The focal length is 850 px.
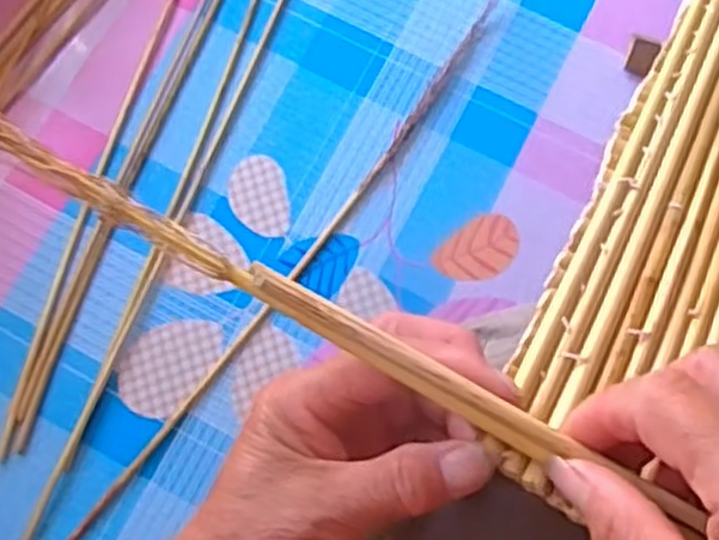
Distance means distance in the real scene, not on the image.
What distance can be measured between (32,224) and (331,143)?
0.857 ft

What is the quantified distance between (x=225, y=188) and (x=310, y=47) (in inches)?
5.92

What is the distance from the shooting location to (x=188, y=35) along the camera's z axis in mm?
738

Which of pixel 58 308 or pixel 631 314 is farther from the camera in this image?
pixel 58 308

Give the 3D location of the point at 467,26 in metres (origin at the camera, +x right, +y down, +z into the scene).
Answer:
(0.097, -0.220, 0.749)

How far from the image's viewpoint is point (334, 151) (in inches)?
28.53

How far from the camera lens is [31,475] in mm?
668

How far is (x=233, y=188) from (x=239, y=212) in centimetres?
2.1

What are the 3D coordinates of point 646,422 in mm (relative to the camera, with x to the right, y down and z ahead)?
(77, 40, 238)

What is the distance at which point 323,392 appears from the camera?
11.10 inches

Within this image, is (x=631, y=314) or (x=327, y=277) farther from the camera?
(x=327, y=277)

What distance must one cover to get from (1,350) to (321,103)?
0.333 metres

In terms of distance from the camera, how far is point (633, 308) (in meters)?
0.311

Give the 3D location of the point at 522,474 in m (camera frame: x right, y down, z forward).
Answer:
(0.050, 0.063, 0.274)

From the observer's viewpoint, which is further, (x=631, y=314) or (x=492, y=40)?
(x=492, y=40)

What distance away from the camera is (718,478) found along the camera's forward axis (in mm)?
220

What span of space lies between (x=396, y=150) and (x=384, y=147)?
11 mm

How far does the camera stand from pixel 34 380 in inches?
26.59

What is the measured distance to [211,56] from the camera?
73.6 centimetres

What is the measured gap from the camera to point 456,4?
0.754 m

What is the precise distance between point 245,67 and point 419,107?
15.8cm
